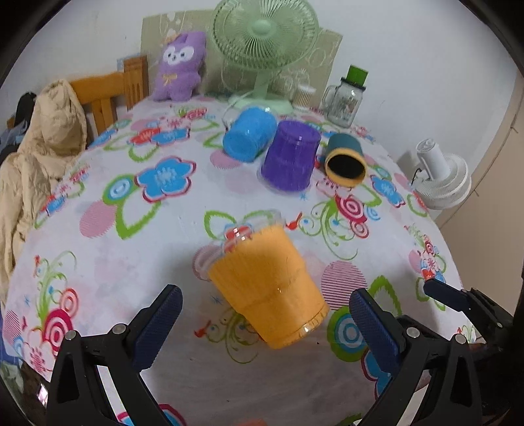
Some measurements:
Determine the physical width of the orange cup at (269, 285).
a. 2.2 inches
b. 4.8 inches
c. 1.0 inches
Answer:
a
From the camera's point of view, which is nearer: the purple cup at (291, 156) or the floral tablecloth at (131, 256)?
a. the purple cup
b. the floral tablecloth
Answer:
b
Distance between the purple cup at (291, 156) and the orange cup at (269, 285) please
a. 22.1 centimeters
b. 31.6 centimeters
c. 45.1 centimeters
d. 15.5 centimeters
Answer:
d
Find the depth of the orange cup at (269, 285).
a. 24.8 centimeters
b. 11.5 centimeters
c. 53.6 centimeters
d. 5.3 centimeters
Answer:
b
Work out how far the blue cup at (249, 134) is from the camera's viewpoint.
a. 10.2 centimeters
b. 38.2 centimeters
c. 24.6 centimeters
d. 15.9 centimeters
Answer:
c
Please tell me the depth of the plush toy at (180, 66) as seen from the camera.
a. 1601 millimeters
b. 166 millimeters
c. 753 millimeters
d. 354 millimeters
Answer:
d
